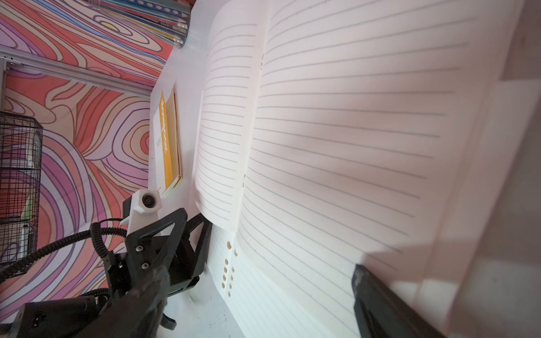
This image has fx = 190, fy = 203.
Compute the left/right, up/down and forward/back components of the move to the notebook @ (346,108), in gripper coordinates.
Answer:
4.7 cm right, 6.8 cm up, 4.9 cm forward.
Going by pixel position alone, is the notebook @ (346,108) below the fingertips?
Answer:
No.
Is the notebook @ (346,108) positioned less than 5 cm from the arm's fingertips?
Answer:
No.
